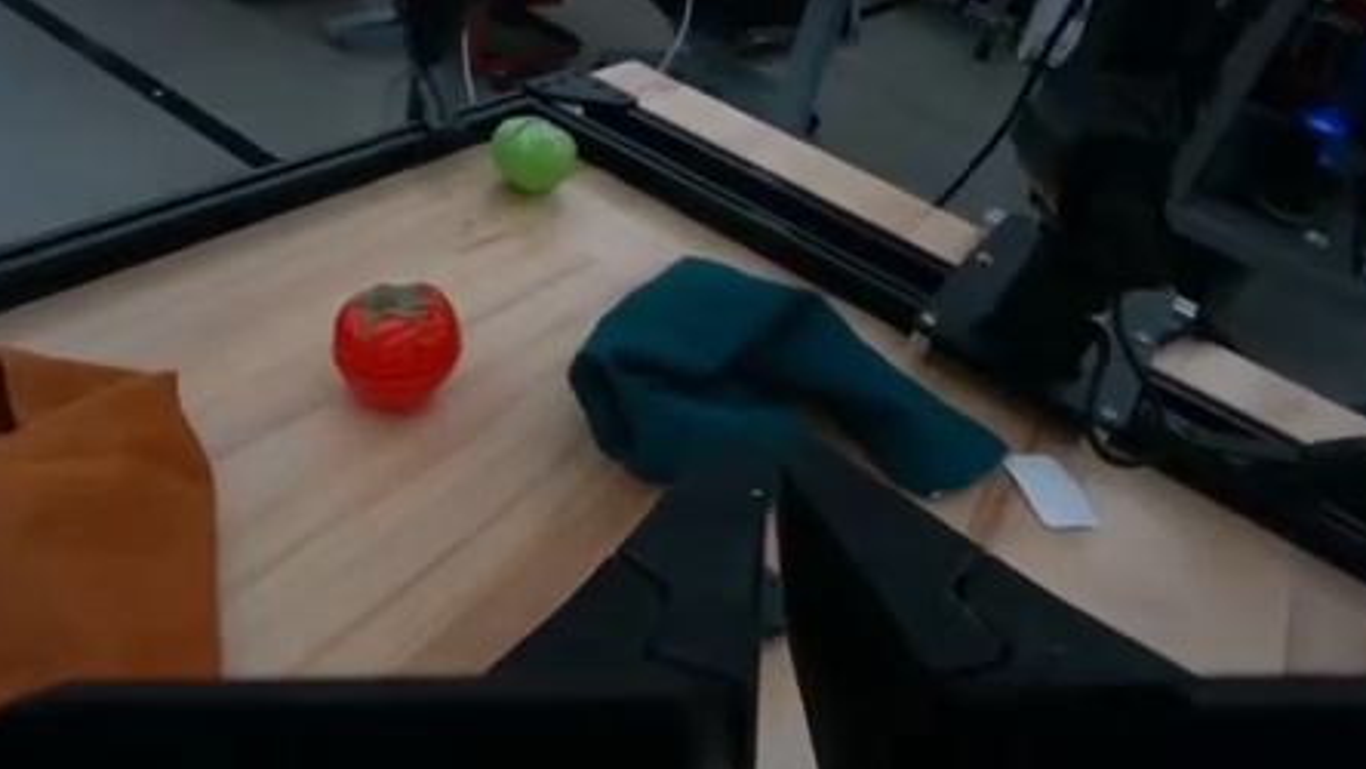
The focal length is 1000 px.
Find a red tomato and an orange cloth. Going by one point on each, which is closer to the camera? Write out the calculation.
Red tomato: pixel (398, 333), depth ≈ 41.7 cm
Orange cloth: pixel (19, 579), depth ≈ 28.5 cm
Depths: 28.5 < 41.7
Answer: orange cloth
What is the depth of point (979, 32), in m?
4.78
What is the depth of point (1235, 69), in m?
2.11
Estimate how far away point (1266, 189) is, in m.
2.30
